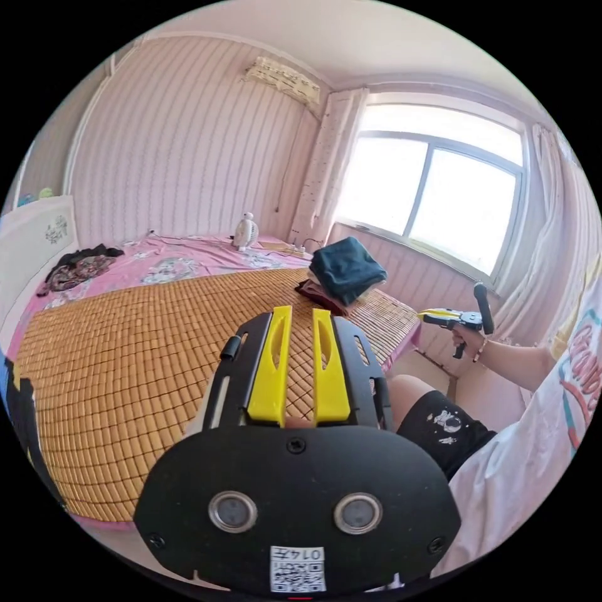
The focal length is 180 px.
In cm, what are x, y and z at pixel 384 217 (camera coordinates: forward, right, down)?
(177.4, 94.2, -103.9)

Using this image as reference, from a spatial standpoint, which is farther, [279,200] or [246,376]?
[279,200]

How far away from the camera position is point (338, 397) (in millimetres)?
67

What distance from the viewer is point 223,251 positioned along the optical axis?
1.324 meters

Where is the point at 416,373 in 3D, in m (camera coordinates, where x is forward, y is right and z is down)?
(1.382, 1.061, 0.622)

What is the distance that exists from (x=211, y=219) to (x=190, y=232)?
290 mm

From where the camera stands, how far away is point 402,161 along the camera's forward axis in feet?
4.605

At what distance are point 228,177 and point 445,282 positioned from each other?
258.1cm

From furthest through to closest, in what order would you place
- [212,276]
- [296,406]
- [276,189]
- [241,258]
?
[276,189], [241,258], [212,276], [296,406]

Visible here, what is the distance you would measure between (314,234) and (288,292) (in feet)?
4.938

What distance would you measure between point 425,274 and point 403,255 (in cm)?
29.8

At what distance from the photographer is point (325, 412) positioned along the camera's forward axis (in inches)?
2.43

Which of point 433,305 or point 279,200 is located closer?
point 433,305

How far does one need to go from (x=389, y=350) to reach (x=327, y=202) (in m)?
1.892

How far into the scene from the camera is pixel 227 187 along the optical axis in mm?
1677

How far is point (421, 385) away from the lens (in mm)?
405

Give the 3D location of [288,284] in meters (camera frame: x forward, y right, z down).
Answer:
(1.021, -0.088, -0.130)

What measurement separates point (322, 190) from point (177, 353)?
2280mm

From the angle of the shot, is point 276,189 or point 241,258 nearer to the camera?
point 241,258

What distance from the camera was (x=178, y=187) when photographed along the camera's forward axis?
133.6cm

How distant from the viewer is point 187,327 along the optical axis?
1.757 ft

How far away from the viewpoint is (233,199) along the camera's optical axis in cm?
180.7

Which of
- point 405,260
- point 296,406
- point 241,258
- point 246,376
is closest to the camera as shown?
point 246,376
